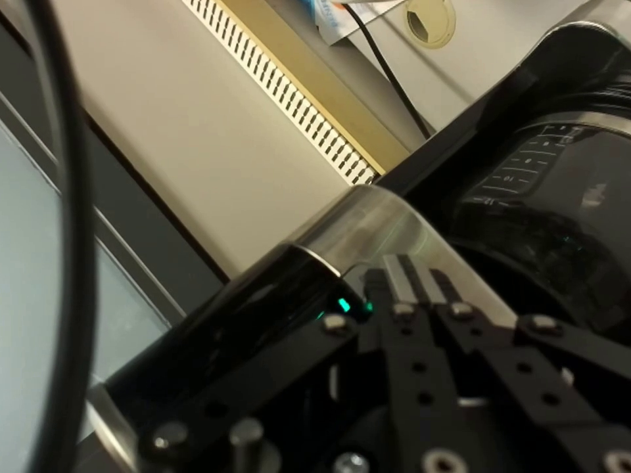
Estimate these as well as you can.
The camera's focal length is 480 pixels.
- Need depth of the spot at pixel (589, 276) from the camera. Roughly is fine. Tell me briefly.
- The spot at pixel (589, 276) sits 24 centimeters from the camera.
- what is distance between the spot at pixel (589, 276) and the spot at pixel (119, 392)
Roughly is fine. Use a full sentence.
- The straight-line distance between the spot at pixel (589, 276) and the spot at pixel (119, 392) is 22 centimeters.
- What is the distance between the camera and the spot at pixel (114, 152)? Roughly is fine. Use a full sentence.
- The estimated depth of the spot at pixel (114, 152) from the camera is 58 centimeters.
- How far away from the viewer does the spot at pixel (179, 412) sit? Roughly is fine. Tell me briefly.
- The depth of the spot at pixel (179, 412) is 9 centimeters.
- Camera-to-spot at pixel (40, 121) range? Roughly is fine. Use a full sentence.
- The camera is separated from the spot at pixel (40, 121) by 58 centimeters.
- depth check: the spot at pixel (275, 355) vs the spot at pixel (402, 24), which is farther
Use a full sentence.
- Comparing the spot at pixel (275, 355) with the spot at pixel (402, 24), the object at greater depth is the spot at pixel (402, 24).
